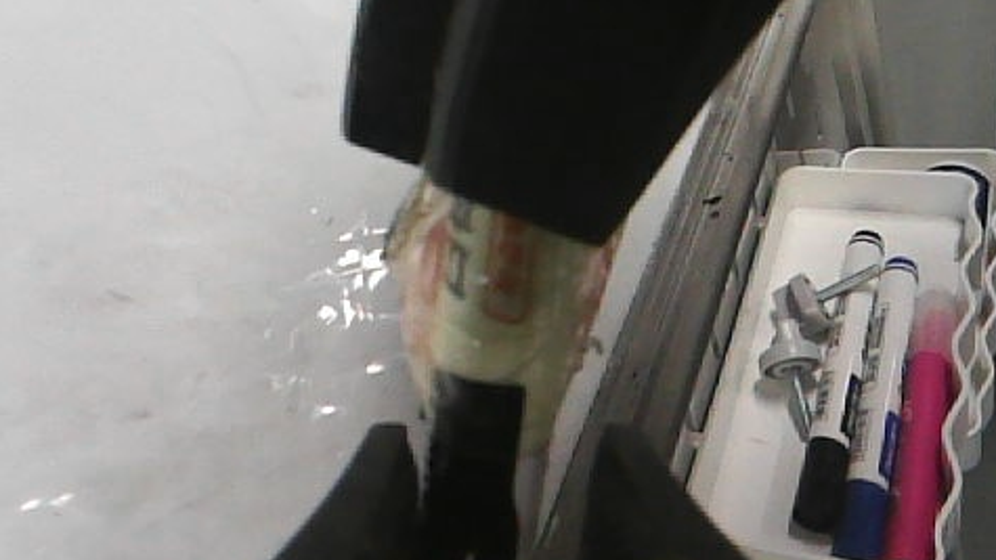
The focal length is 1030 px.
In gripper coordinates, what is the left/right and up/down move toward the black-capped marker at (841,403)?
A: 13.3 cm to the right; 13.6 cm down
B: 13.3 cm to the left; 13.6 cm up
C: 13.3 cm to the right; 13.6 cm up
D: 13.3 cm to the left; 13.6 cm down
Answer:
A
